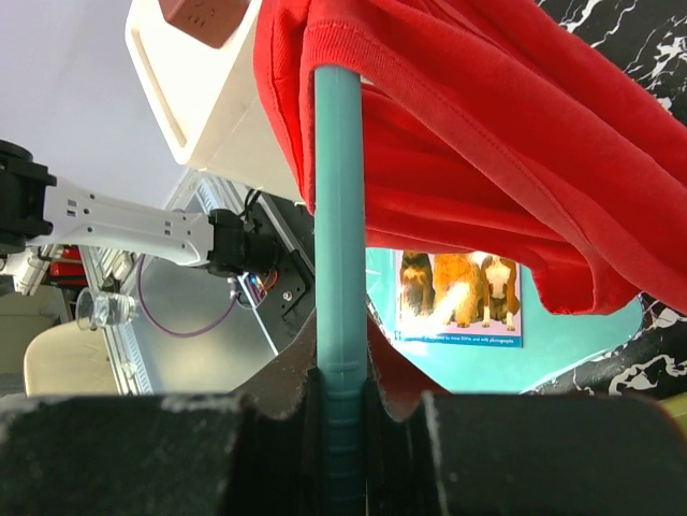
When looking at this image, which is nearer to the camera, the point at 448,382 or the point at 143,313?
the point at 448,382

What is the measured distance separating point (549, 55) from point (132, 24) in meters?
0.564

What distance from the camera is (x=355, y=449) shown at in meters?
0.085

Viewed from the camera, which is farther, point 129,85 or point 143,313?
point 143,313

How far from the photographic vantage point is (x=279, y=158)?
0.462m

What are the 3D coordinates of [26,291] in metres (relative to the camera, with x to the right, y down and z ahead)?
(-1.024, 0.093, 1.324)

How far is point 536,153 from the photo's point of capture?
0.413 ft

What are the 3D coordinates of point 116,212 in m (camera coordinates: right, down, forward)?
(-0.246, -0.053, 0.443)

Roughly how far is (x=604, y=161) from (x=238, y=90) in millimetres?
325

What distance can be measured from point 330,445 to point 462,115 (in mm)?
87

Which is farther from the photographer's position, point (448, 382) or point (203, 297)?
point (203, 297)

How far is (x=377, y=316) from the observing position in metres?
0.549

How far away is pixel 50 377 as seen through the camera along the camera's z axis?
1.308 m

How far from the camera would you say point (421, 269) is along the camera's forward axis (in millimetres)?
516

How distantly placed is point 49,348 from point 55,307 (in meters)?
1.540

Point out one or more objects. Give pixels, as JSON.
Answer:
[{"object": "teal hanger", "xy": [339, 214]}]

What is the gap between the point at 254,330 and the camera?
0.686m

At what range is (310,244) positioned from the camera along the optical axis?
641mm
